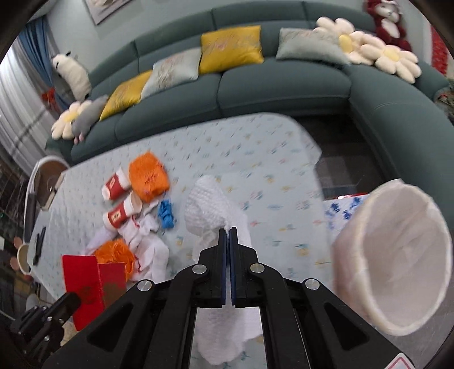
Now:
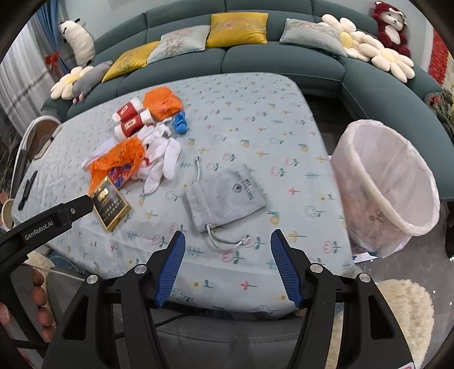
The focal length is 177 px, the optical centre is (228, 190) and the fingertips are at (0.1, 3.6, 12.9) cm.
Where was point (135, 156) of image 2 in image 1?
[126, 261]
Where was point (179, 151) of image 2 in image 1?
[167, 259]
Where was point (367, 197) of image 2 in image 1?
[364, 311]
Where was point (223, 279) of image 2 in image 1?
out of view
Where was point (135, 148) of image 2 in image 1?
[124, 255]
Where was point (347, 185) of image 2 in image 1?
[347, 285]
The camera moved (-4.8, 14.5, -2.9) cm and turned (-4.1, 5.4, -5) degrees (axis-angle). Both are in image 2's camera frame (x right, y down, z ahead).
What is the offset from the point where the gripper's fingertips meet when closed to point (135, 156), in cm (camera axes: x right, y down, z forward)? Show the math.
In image 1: (126, 261)
Lens distortion: too large to triangulate
Estimated depth: about 26.0 cm
Right of the camera: about -15.5 cm
Down from the camera: about -5.7 cm
Offset = (right, down, depth) - fingertips = (-15.5, -5.7, 26.0) - (0.1, 3.6, 12.9) = (-15.6, -9.3, 13.1) cm
Would the fingertips close on that exact spot? no
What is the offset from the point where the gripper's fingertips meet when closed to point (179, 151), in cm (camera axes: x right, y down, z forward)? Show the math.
In image 1: (167, 259)
Lens distortion: too large to triangulate
Estimated depth: about 28.1 cm
Right of the camera: about -8.2 cm
Down from the camera: about -6.4 cm
Offset = (right, down, depth) - fingertips = (-8.2, -6.4, 28.1) - (0.1, 3.6, 12.9) = (-8.3, -10.0, 15.2) cm
Would the fingertips close on that exact spot? no
